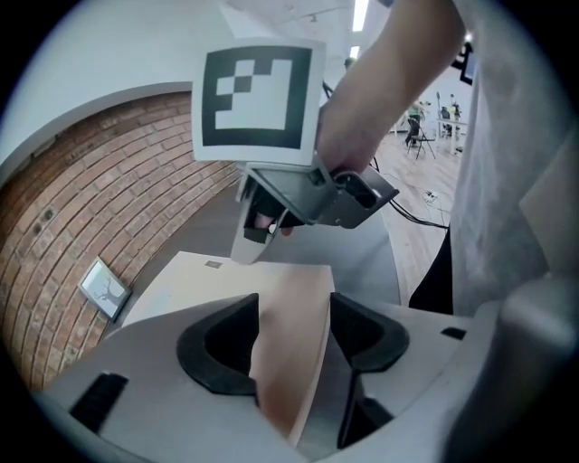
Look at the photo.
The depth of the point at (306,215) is 3.9 inches.
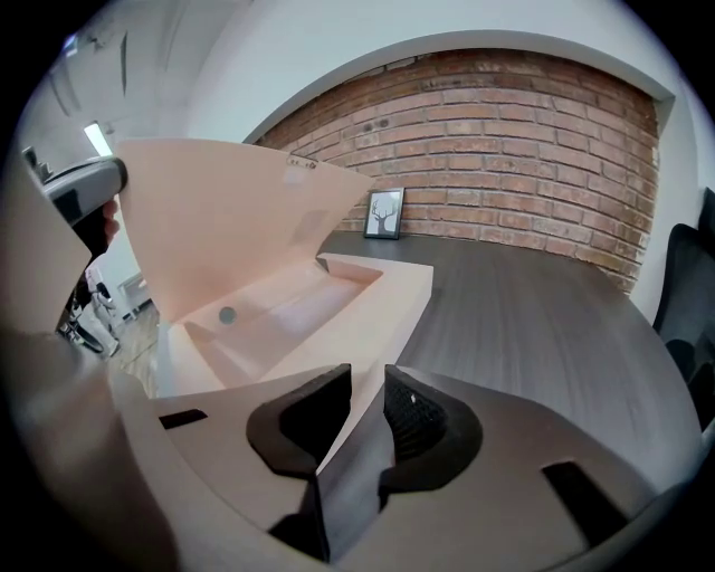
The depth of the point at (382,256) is 18.5 inches.
